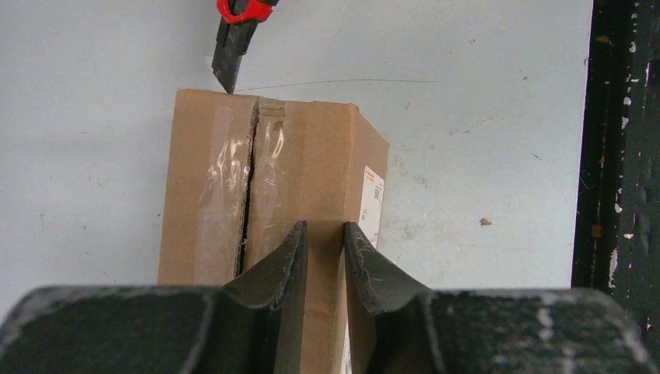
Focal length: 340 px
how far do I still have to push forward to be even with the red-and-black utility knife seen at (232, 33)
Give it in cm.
8.5 centimetres

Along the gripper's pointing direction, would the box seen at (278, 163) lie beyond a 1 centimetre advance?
yes

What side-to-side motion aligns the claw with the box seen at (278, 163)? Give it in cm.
left by 2.2 centimetres

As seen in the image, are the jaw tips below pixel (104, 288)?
no

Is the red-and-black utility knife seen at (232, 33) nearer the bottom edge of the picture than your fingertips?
no

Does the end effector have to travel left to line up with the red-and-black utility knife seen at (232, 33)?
yes

